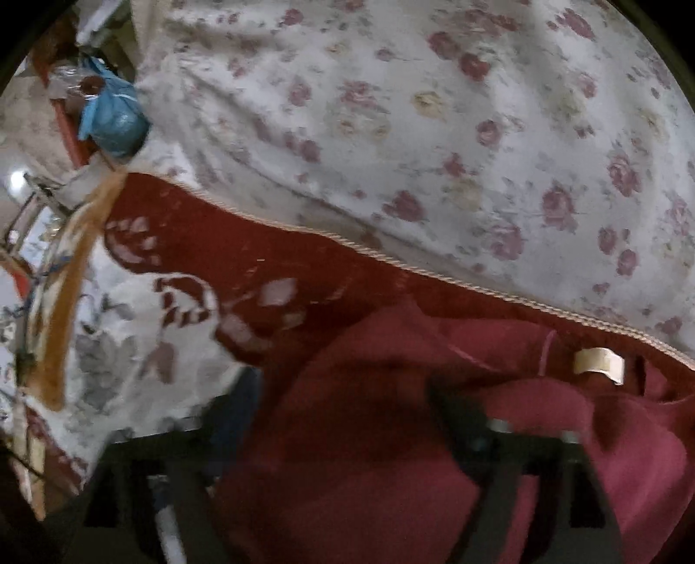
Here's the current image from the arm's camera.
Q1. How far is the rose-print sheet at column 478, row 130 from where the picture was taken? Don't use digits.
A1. Thirteen centimetres

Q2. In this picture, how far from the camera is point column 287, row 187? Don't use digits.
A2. Twenty-four centimetres

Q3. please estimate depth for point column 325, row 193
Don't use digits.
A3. Twenty-two centimetres

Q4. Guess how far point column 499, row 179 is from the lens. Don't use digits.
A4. Fourteen centimetres

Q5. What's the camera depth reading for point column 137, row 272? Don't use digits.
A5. Twenty-six centimetres

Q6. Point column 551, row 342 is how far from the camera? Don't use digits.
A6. Thirteen centimetres

